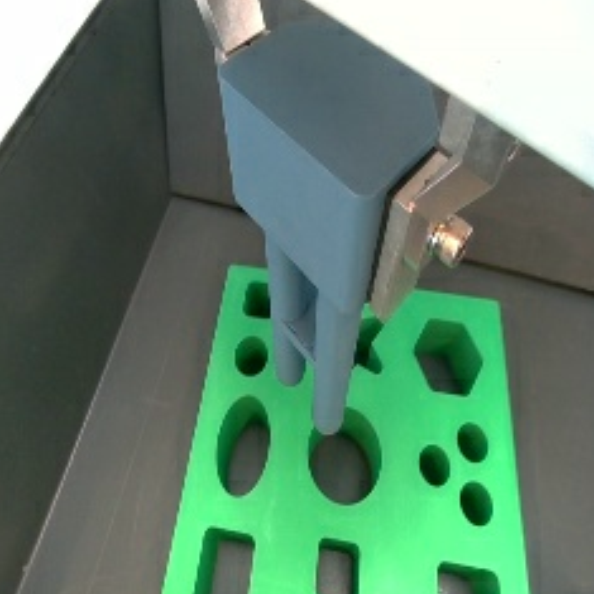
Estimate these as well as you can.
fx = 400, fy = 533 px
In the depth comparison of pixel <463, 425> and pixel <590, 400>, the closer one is pixel <463, 425>.
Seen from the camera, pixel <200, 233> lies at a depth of 426 millimetres.
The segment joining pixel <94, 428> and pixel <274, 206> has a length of 281 millimetres.
